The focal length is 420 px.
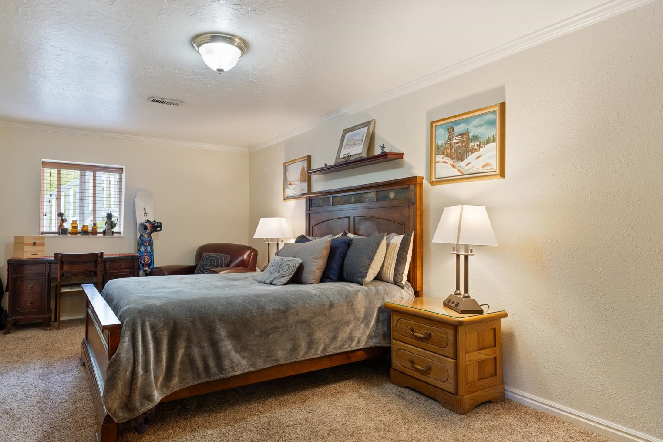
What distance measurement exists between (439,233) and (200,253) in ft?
12.4

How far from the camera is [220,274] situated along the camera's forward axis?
3942mm

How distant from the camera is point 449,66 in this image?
3241 mm

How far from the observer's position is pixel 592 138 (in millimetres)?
2517

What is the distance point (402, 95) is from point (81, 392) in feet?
11.0

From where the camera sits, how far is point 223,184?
20.0ft

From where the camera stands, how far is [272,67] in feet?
10.6

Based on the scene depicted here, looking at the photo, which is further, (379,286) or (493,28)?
(379,286)

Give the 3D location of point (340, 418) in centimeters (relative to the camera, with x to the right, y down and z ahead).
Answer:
(5, 117, 247)

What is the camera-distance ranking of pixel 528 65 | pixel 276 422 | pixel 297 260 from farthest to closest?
pixel 297 260, pixel 528 65, pixel 276 422

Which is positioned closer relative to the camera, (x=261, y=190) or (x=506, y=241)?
(x=506, y=241)

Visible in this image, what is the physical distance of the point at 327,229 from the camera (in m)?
4.36

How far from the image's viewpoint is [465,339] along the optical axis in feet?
8.47

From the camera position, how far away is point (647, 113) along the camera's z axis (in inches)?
91.3

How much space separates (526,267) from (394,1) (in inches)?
71.4

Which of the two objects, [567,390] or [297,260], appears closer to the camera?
[567,390]

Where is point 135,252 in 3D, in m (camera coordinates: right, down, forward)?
(-2.58, 0.42, 5.39)

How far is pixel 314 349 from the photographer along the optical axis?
2821 mm

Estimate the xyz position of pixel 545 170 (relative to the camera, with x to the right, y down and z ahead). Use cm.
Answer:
(132, -31, 272)

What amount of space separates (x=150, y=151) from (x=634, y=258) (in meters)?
5.27

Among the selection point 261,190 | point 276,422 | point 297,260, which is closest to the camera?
point 276,422

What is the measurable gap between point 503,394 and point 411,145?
2.00 meters

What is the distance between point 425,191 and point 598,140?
126 centimetres
